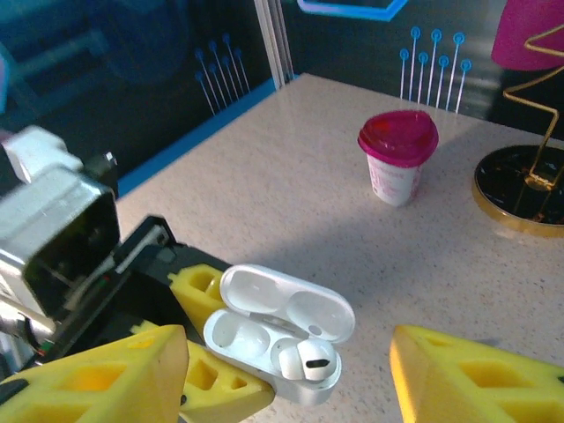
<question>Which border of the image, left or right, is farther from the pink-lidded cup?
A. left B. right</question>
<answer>A.</answer>
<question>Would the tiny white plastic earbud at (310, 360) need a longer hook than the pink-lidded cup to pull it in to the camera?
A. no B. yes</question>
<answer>A.</answer>
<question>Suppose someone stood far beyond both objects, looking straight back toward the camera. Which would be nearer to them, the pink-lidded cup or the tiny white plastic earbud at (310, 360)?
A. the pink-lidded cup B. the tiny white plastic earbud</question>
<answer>A.</answer>
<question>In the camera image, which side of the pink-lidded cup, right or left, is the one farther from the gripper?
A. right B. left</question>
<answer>A.</answer>
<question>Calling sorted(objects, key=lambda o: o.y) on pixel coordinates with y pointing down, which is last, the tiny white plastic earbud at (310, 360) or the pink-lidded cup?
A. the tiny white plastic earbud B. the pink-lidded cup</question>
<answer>A.</answer>
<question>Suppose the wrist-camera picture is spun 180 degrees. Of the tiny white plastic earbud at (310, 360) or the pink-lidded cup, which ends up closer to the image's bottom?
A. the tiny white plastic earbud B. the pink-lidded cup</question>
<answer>B.</answer>
